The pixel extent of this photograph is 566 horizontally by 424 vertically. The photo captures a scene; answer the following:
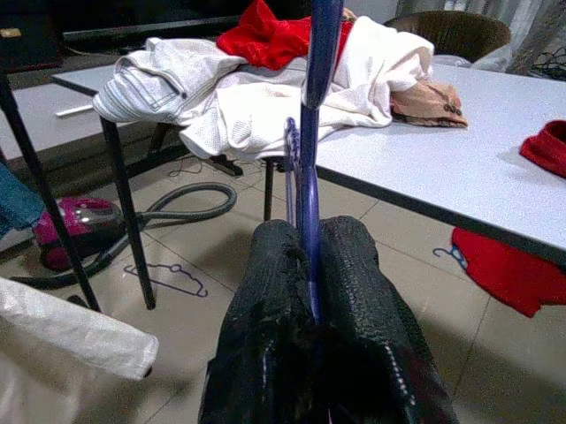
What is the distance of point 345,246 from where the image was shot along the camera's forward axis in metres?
0.08

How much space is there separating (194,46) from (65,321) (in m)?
0.43

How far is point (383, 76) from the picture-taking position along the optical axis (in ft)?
1.65

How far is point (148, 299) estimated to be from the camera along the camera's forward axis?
1094 mm

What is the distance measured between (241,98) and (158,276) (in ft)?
3.03

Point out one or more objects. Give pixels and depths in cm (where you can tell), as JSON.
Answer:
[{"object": "vacuum", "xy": [95, 237]}, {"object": "white table", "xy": [495, 169], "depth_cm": 42.1}, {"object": "purple hanger", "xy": [309, 132]}]

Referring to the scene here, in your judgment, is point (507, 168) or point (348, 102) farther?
point (348, 102)

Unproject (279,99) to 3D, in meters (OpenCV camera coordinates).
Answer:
(-0.005, -0.146, 0.471)

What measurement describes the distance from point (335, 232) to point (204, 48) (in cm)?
56.0

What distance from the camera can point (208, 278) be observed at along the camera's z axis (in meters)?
1.23

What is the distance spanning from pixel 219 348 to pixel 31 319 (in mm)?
429

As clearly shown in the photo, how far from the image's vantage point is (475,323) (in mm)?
1093

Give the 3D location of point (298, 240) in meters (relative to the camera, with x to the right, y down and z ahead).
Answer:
(0.004, 0.007, 0.085)

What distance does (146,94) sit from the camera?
485 mm

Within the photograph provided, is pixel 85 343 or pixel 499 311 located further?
pixel 499 311

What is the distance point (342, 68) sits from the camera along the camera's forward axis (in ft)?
1.73

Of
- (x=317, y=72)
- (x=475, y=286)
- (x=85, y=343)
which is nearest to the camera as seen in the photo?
(x=317, y=72)

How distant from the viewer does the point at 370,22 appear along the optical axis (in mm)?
548
